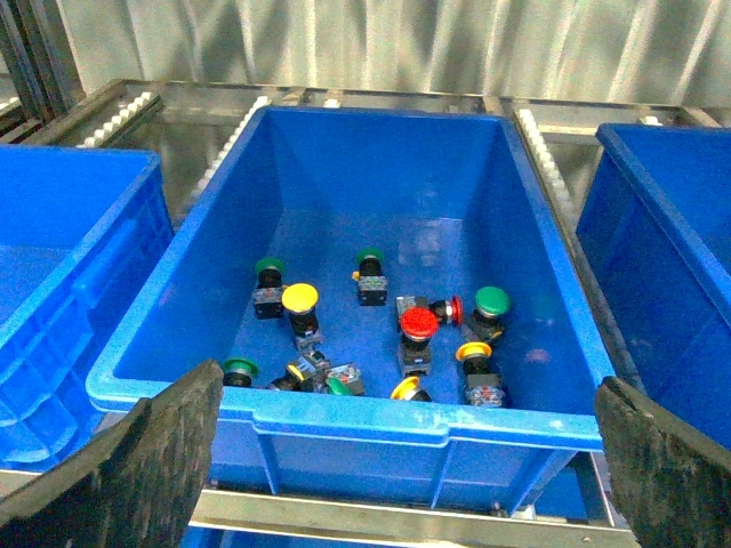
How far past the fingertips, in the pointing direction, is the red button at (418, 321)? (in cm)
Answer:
~32.3 centimetres.
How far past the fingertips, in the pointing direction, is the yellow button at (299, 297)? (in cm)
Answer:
~35.9 centimetres.
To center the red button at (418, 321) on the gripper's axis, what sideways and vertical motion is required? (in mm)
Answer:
Right by 49 millimetres, then down by 212 millimetres.
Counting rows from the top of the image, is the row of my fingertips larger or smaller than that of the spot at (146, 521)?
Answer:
Smaller.
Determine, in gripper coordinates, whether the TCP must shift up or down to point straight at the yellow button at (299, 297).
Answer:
Down.
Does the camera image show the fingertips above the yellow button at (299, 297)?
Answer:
No.
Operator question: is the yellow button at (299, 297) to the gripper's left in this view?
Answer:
Yes.
